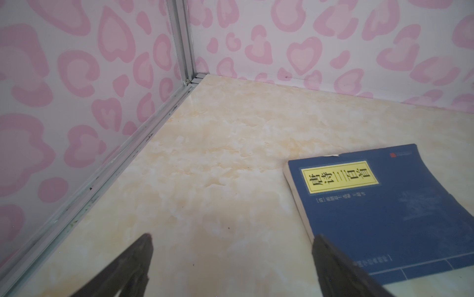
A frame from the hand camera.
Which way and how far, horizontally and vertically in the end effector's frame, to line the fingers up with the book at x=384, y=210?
Move the gripper 17.4 centimeters right and 5.4 centimeters down.
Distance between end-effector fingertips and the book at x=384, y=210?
I estimate 19.6 centimeters.
